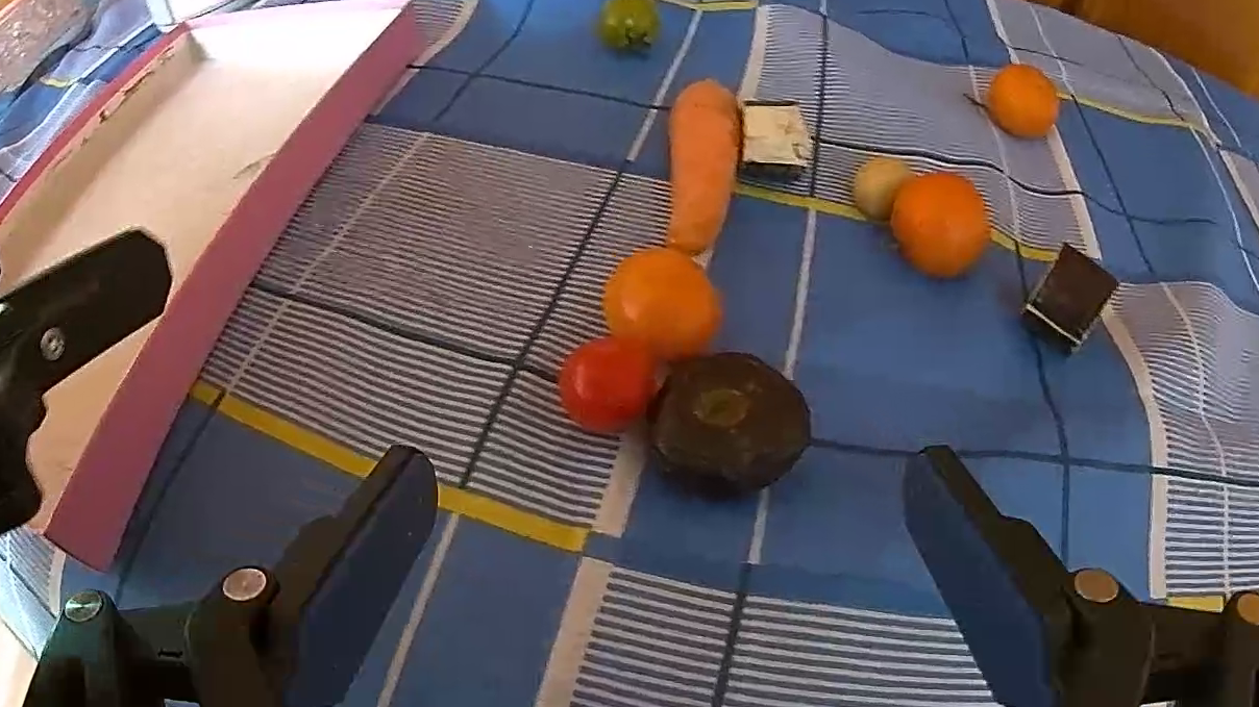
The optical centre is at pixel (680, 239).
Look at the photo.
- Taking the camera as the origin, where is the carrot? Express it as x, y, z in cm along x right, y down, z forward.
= 1.4, -6.1, 25.5
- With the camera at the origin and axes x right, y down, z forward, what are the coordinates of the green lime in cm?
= -2.1, -12.4, 31.6
